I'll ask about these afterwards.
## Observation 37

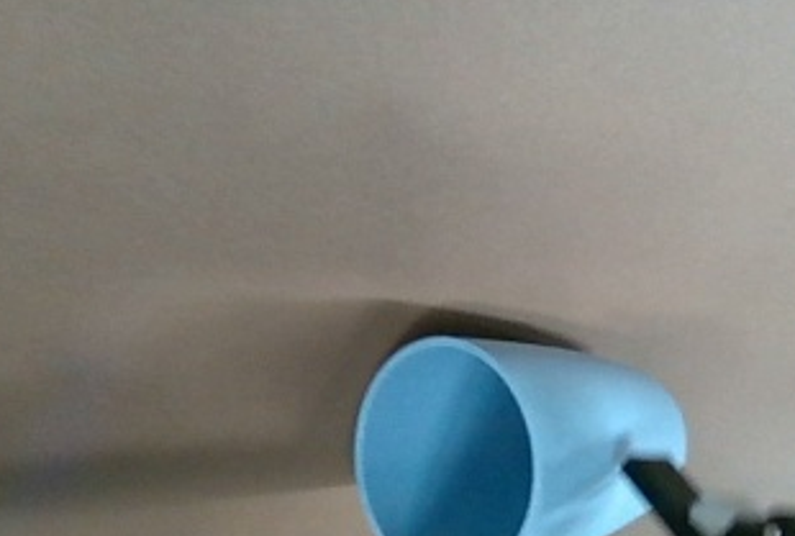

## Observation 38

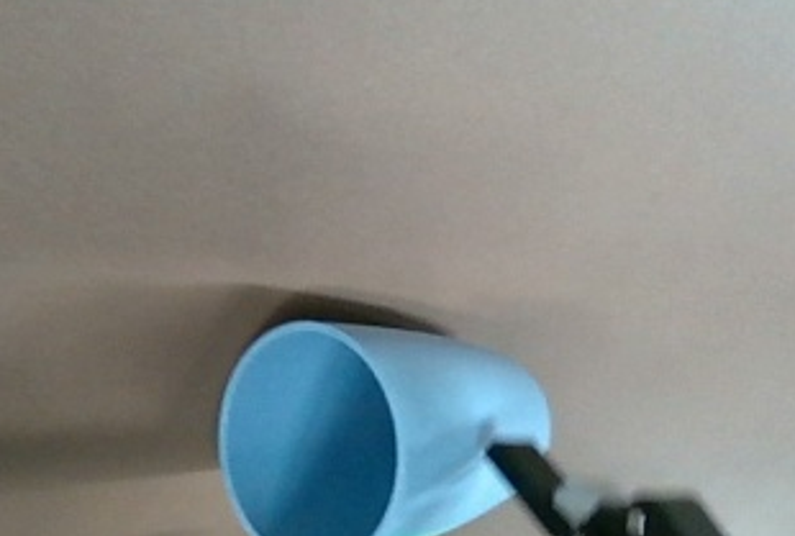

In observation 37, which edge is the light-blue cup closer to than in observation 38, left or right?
Right
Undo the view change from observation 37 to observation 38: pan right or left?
Left
